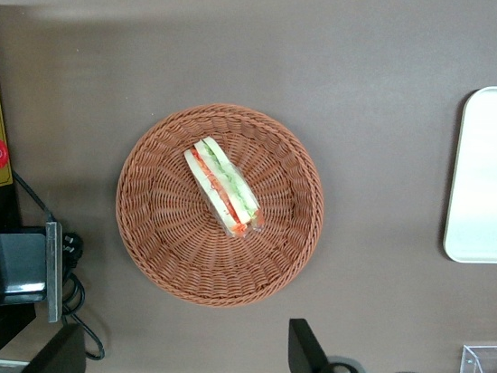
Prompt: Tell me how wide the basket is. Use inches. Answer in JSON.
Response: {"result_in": 11.6}

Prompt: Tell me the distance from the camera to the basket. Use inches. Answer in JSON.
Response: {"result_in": 21.7}

